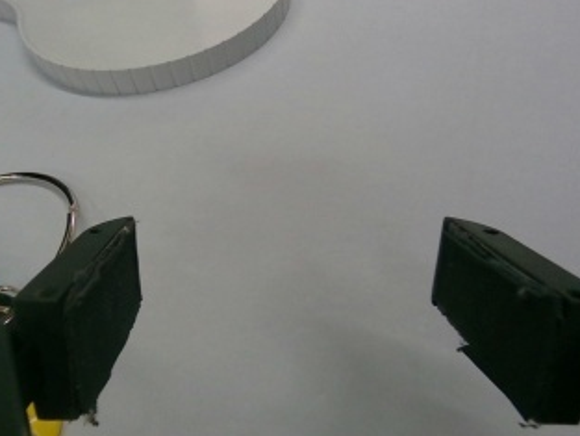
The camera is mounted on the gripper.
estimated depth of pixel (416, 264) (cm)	15.4
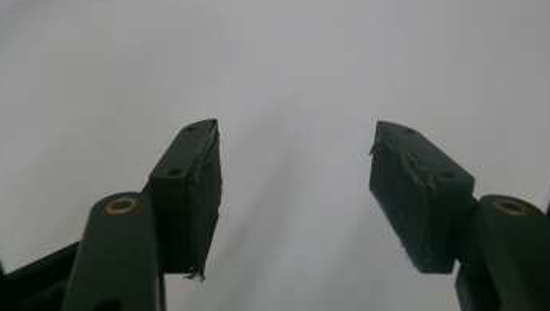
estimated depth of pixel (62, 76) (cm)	16.9
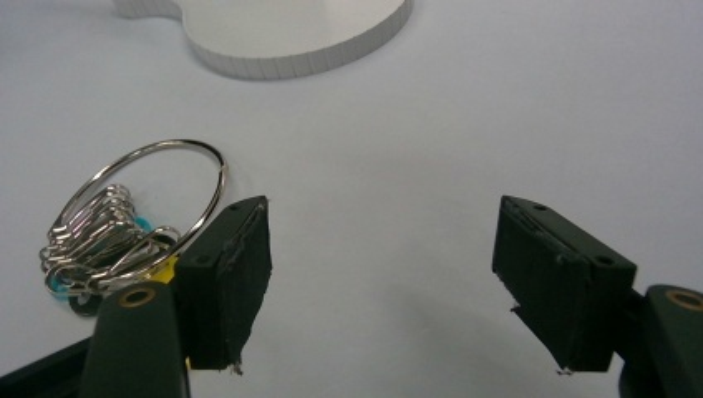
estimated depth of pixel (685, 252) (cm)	13.9
